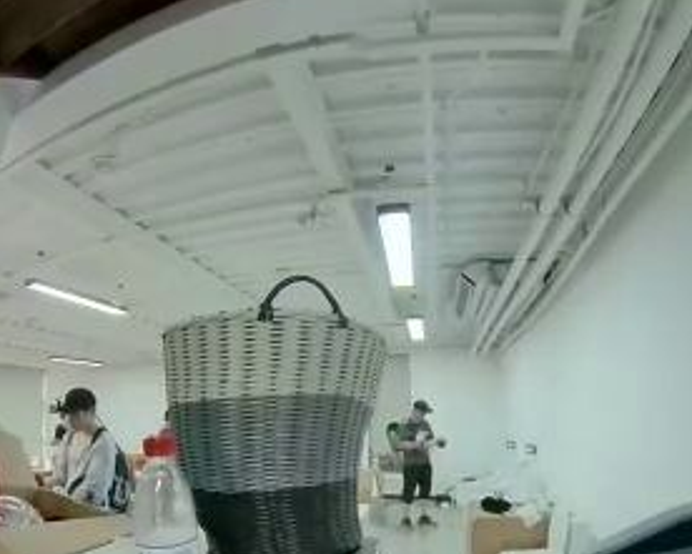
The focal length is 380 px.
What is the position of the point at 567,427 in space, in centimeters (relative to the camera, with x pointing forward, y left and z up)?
(256.3, -178.7, -108.8)

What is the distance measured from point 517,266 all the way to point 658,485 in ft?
5.73

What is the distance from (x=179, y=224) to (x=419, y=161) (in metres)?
1.88

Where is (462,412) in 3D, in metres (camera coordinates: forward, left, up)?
(4.242, -1.432, -1.579)

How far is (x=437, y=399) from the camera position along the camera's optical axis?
439.1 centimetres

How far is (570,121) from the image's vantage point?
1.85m

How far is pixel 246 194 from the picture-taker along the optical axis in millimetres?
2746

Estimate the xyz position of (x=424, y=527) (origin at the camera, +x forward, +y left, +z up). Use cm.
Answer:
(342.4, -88.6, -267.9)

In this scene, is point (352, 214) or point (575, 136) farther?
point (352, 214)

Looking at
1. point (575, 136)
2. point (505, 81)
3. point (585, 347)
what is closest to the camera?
point (575, 136)

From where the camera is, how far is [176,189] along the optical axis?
264.1 cm

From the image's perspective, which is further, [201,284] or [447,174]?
[201,284]

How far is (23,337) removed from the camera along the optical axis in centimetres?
417.3

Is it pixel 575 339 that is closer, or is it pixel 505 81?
pixel 505 81

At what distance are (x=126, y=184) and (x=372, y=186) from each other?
1.64m

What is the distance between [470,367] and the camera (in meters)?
4.46

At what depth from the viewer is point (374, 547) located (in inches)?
22.26

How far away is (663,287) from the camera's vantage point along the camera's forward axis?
5.127 ft

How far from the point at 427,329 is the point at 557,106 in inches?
124.47

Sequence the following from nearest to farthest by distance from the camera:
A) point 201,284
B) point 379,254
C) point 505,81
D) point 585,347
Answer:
point 505,81 → point 585,347 → point 379,254 → point 201,284

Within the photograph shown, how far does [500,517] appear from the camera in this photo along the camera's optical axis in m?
2.21

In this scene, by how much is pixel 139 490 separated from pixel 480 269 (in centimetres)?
345.6

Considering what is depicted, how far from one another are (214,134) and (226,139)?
0.257ft
